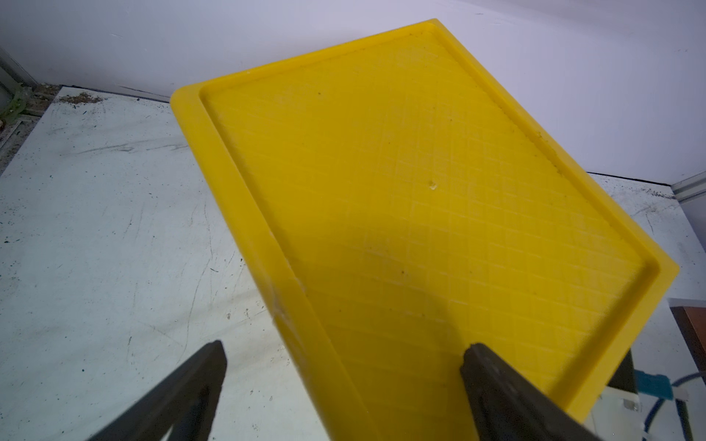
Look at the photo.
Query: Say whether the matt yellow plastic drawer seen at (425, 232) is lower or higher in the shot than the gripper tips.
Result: The matt yellow plastic drawer seen at (425, 232) is higher in the shot.
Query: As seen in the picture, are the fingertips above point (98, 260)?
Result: No.
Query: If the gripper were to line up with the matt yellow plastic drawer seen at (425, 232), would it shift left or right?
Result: Going by the photo, right.
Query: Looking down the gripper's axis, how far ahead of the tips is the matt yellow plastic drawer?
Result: Still 3.7 centimetres.
